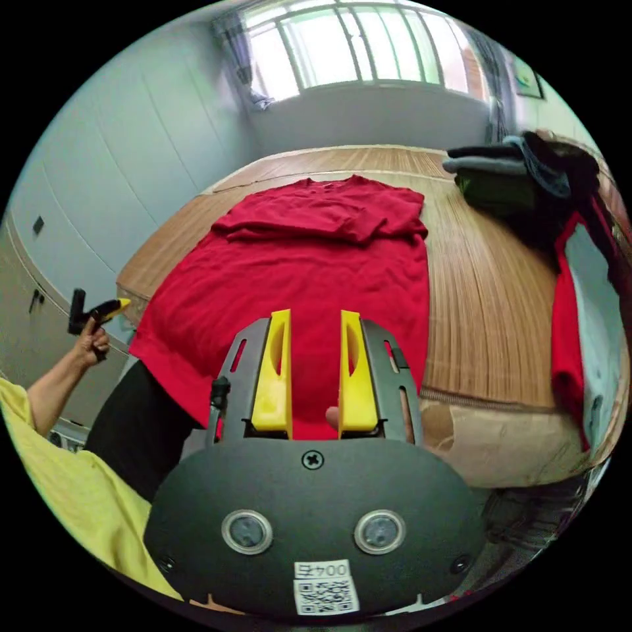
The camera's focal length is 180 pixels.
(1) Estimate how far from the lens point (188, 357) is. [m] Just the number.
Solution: 0.338
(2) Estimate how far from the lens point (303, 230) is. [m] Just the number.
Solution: 0.429
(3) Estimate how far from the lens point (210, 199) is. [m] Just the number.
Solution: 0.940
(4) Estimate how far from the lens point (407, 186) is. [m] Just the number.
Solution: 0.564
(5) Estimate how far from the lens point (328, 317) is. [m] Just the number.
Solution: 0.313
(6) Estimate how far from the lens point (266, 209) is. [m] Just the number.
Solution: 0.552
